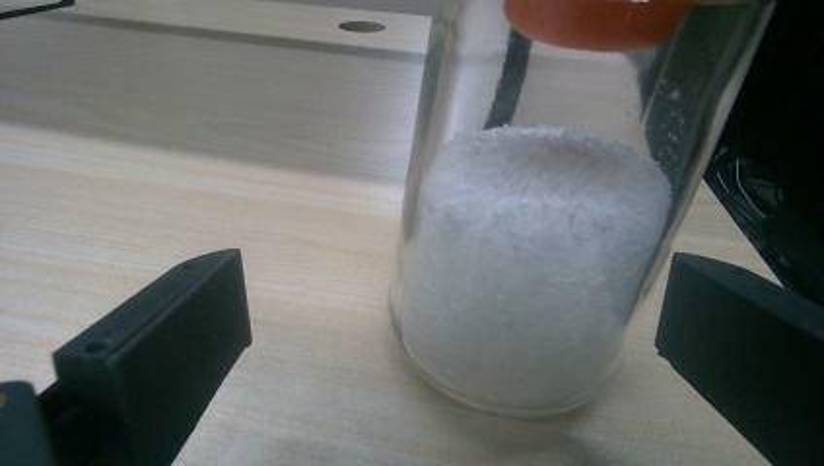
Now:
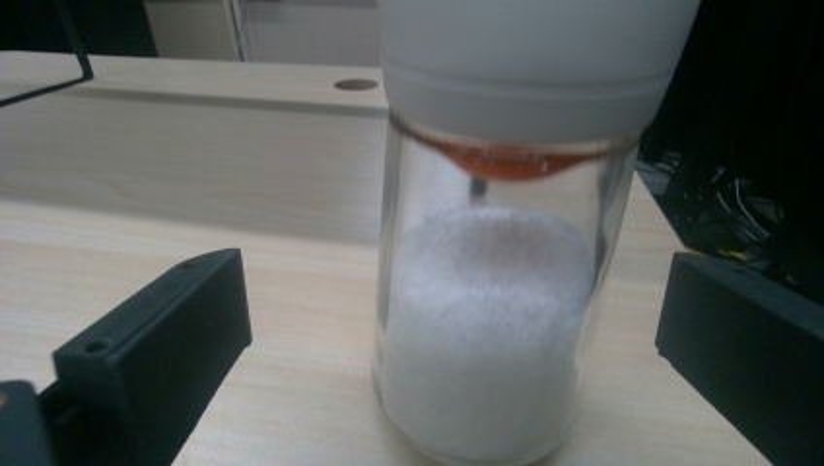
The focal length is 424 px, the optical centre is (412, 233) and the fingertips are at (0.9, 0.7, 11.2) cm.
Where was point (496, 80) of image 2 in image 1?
out of view
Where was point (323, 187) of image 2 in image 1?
[328, 122]
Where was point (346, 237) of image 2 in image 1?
[354, 173]
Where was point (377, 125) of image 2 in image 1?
[386, 66]
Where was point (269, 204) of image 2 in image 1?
[268, 137]
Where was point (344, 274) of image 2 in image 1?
[352, 210]
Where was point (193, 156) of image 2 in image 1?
[184, 86]
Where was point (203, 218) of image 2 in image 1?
[194, 147]
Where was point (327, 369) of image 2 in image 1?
[335, 306]
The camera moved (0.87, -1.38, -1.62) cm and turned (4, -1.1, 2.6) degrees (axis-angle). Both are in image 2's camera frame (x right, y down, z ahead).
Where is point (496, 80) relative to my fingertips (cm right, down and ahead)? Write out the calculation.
Match in image 1: out of view, so can't triangulate
Depth by eye ≈ 7.2 cm
Right of the camera = (x - centre x) · depth / focal length = (496 - 412) · 7.2 / 424 = 1.4 cm
Down from the camera = (y - centre y) · depth / focal length = (80 - 233) · 7.2 / 424 = -2.6 cm
Offset = (right, down, depth) - fingertips = (1.4, -2.6, 7.2) - (0.9, 0.7, 11.2) = (0.5, -3.3, -4.0) cm
Between the fingers? no
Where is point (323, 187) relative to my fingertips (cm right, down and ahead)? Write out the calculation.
Match in image 1: (328, 122)
Lens distortion: small
Without the rotation = (328, 122) rotated by (-4, 1.1, -2.6) degrees = (333, 157)
Disparity in y = 157 - 187 = -30 px
Pixels from centre = 157 - 233 = -76 px
Depth = (focal length · move down - pixels from centre · move ahead) / disparity = (424 · (-1.38) - (-76) · (-1.62)) / (-30) = (-585.12 - 123.12) / (-30) = -708.24 / (-30) = 23.6 cm
Right of the camera = (x - centre x) · depth / focal length = (323 - 412) · 23.6 / 424 = -5.0 cm
Down from the camera = (y - centre y) · depth / focal length = (187 - 233) · 23.6 / 424 = -2.6 cm
Offset = (right, down, depth) - fingertips = (-5.0, -2.6, 23.6) - (0.9, 0.7, 11.2) = (-5.9, -3.3, 12.4) cm
Between the fingers? no
